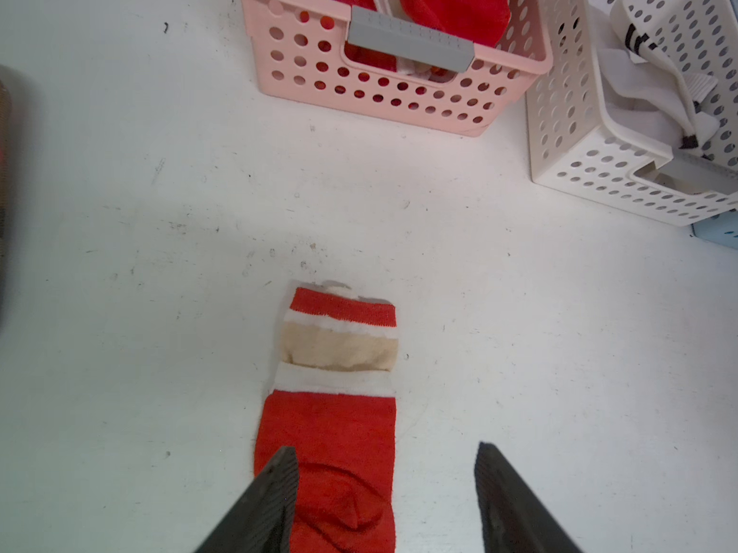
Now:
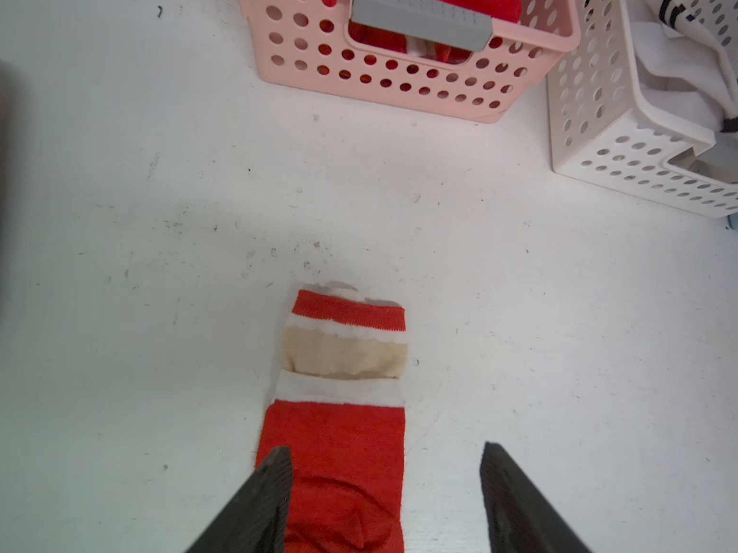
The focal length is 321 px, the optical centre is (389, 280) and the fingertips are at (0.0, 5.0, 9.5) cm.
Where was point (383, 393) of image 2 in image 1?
[376, 384]
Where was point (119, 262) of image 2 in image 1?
[125, 260]
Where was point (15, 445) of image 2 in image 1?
[22, 432]
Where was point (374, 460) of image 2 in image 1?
[367, 447]
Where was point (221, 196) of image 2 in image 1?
[223, 199]
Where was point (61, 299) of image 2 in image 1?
[69, 294]
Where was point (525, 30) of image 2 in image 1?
[503, 54]
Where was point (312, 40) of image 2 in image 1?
[311, 58]
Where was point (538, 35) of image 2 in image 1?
[515, 59]
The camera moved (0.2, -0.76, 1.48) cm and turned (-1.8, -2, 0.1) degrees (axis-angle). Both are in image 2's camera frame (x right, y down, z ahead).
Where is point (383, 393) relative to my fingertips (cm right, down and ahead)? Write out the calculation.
Match in image 1: (376, 384)
Lens distortion: small
Corrected for the turn = (376, 384) rotated by (1.8, 2, -0.1) degrees = (387, 373)
Disparity in y = 373 - 393 = -20 px
Pixels from centre = 373 - 280 = 93 px
Depth = (focal length * move down - pixels from centre * move ahead) / disparity = (321 * (-0.76) - 93 * 1.48) / (-20) = (-243.96 - 137.64) / (-20) = -381.6 / (-20) = 19.1 cm
Right of the camera: about -0.3 cm
Down from the camera: about 6.3 cm
From the fingertips = (right, down, depth) - fingertips = (-0.3, 6.3, 19.1) - (0.0, 5.0, 9.5) = (-0.3, 1.3, 9.6) cm
Would closing now pinch that exact spot? no
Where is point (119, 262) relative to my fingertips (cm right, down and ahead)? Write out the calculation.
Match in image 1: (125, 260)
Lens distortion: small
Corrected for the turn = (125, 260) rotated by (1.8, 2, -0.1) degrees = (143, 251)
Disparity in x = 143 - 119 = 24 px
Pixels from centre = 143 - 389 = -246 px
Depth = (focal length * move right - pixels from centre * move ahead) / disparity = (321 * 0.2 - (-246) * 1.48) / 24 = (64.2 - (-364.08)) / 24 = 428.28 / 24 = 17.8 cm
Right of the camera = (x - centre x) * depth / focal length = (119 - 389) * 17.8 / 321 = -15.0 cm
Down from the camera = (y - centre y) * depth / focal length = (262 - 280) * 17.8 / 321 = -1.0 cm
From the fingertips = (right, down, depth) - fingertips = (-15.0, -1.0, 17.8) - (0.0, 5.0, 9.5) = (-15.0, -6.0, 8.3) cm
Would closing now pinch that exact spot? no
